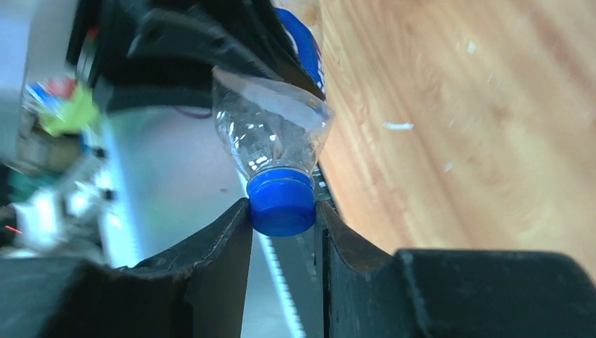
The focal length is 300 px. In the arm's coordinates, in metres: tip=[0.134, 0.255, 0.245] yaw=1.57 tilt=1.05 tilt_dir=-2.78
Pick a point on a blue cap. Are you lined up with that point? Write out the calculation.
Blue cap: pixel (280, 188)
Spot straight below the gripper: (401, 193)
Offset right in the picture ≈ 0.013 m (as if seen from straight overhead; perspective puts the point's pixel left of the landing spot)
Offset up in the picture ≈ 0.008 m
Picture right, in the arm's axes = (cos(yaw), sin(yaw)) = (cos(1.57), sin(1.57)) = (0.001, 1.000)
Picture up, in the arm's axes = (-sin(yaw), cos(yaw)) = (-1.000, 0.001)
Move = offset right · picture right + offset up · picture up = 0.013 · (0.001, 1.000) + 0.008 · (-1.000, 0.001) = (-0.008, 0.013) m
Goal = tip + move = (0.134, 0.255) + (-0.008, 0.013) = (0.126, 0.268) m
Distance to move = √((-0.008)² + 0.013²) = 0.015 m
Lined up (within 0.02 m)? 0.015 < 0.02, so yes
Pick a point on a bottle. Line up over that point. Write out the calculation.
Bottle: pixel (274, 120)
Spot straight below the gripper: (401, 193)
Offset right in the picture ≈ 0.003 m
Offset up in the picture ≈ 0.040 m
Picture right, in the arm's axes = (cos(yaw), sin(yaw)) = (cos(1.57), sin(1.57)) = (0.001, 1.000)
Picture up, in the arm's axes = (-sin(yaw), cos(yaw)) = (-1.000, 0.001)
Move = offset right · picture right + offset up · picture up = 0.003 · (0.001, 1.000) + 0.040 · (-1.000, 0.001) = (-0.040, 0.003) m
Goal = tip + move = (0.134, 0.255) + (-0.040, 0.003) = (0.094, 0.258) m
Distance to move = √((-0.040)² + 0.003²) = 0.040 m
Lined up before moving (within 0.02 m)? 0.040 ≥ 0.02, so no
